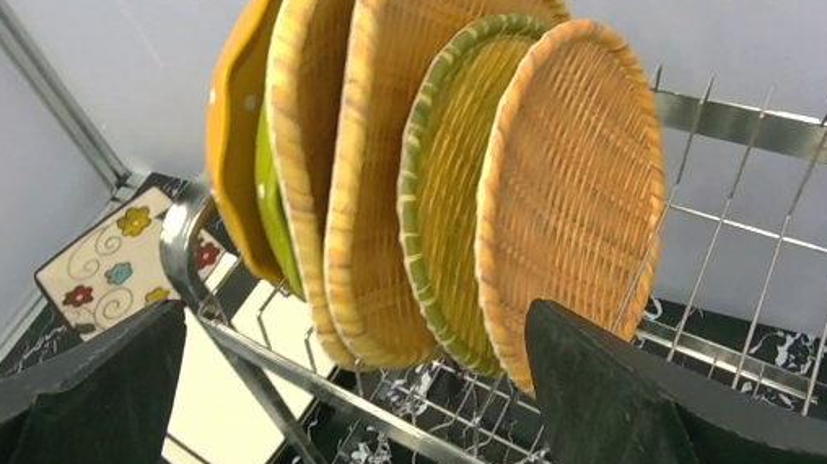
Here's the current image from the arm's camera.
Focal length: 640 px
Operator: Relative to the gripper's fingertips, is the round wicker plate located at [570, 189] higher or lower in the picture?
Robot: Higher
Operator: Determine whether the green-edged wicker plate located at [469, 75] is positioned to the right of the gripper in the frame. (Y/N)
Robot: Y
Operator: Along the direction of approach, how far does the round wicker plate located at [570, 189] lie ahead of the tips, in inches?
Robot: ~5.4 inches
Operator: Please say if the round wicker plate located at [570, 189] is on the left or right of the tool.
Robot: Right
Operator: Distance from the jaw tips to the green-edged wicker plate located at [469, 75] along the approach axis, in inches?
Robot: ~6.3 inches
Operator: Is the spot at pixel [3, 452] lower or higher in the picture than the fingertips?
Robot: Lower
